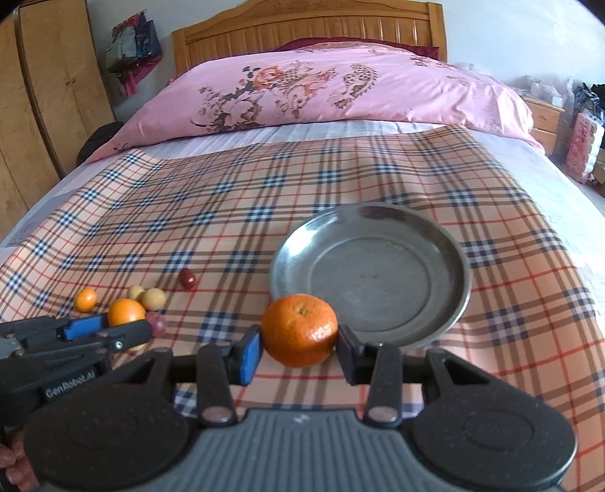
<question>The round metal plate located at (459,273) is how far from the camera?</question>
<answer>It's 26.3 cm away.</answer>
<question>So which is further, pixel (235,35) or the dimpled tangerine located at (300,330)?</question>
<answer>Pixel (235,35) is further away.</answer>
<question>Pixel (240,311) is how far from the camera?</question>
<answer>Its depth is about 29.5 cm.</answer>
<question>Does pixel (498,114) appear closer to the camera than pixel (152,92) in this picture?</question>
<answer>Yes.</answer>
<question>For the log: distance between the round metal plate located at (459,273) and the dimpled tangerine located at (300,330)?</question>
<answer>That's roughly 21.9 cm.</answer>
<question>The dark red fruit located at (187,279) or pixel (96,180): which one is nearer the camera?</question>
<answer>Pretty sure it's the dark red fruit located at (187,279).</answer>
<question>the depth at pixel (115,253)?</question>
<answer>About 41.5 cm from the camera.</answer>
